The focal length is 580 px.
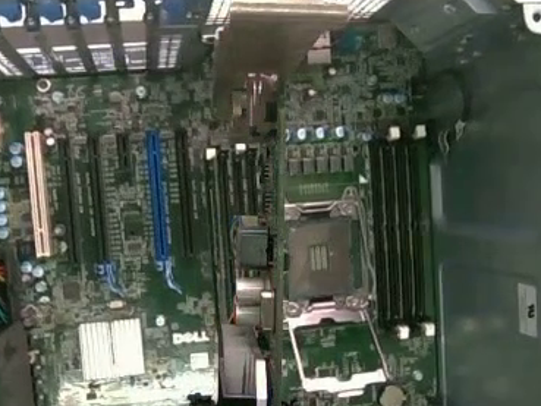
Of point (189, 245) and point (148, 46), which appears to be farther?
point (189, 245)

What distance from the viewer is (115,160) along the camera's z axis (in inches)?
15.93

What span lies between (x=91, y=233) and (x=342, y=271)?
0.612 feet

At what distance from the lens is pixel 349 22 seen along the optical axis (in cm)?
41.3

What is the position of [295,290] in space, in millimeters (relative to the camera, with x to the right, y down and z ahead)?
(18, 66, 431)

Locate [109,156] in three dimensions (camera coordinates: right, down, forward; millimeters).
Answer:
(-114, -33, 404)

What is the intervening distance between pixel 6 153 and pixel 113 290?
0.121m

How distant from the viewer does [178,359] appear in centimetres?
41.3

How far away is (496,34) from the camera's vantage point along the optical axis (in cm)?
34.9

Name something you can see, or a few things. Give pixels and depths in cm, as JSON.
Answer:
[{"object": "motherboard", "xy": [118, 309], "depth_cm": 40.3}]

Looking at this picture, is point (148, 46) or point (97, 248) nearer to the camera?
point (148, 46)

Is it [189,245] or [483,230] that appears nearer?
[483,230]

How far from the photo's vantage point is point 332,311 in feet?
1.410

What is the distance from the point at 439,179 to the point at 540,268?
0.137m

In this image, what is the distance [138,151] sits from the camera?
16.06 inches

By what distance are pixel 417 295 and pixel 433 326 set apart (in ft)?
0.085

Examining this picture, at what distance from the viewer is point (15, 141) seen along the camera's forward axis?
39.0cm

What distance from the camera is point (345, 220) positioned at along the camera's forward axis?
0.439 m
